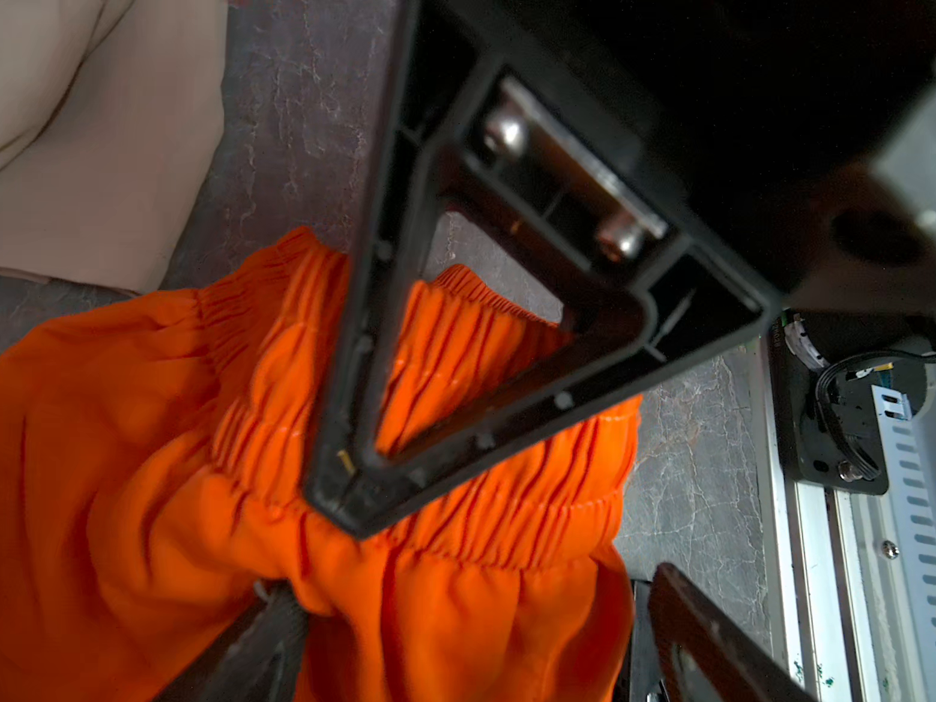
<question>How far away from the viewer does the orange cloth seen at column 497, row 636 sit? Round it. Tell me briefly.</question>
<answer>Maybe 3 inches.</answer>
